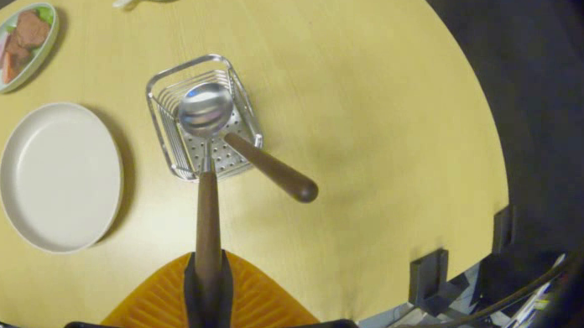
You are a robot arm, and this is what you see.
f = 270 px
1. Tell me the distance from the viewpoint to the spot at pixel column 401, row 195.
about 337 millimetres
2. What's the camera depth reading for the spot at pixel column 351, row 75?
about 353 millimetres
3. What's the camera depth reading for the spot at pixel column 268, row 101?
about 324 millimetres
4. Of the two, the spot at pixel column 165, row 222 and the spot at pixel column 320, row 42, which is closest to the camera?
the spot at pixel column 165, row 222
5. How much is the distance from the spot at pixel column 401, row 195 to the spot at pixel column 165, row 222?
about 290 millimetres
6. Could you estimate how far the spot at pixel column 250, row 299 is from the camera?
about 96 millimetres
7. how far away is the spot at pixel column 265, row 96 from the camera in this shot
about 325 millimetres
